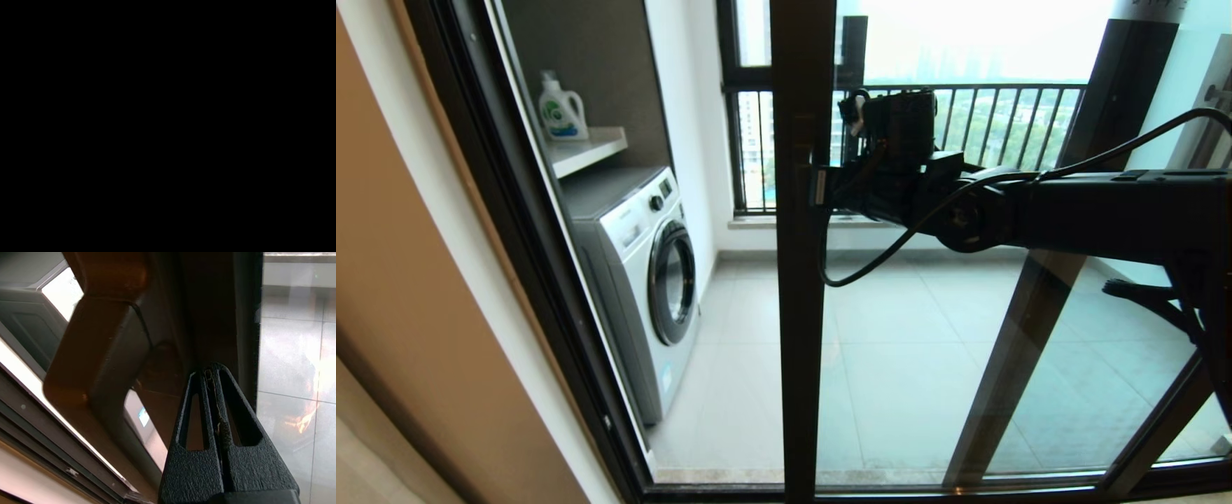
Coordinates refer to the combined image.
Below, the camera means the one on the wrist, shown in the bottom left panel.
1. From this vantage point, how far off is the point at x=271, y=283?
Roughly 1.67 m
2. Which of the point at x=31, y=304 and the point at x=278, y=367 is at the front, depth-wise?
The point at x=31, y=304
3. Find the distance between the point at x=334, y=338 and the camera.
Roughly 1.35 m
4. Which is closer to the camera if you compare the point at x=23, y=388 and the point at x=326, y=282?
The point at x=23, y=388
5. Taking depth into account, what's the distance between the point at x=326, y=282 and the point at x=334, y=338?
Roughly 0.41 m
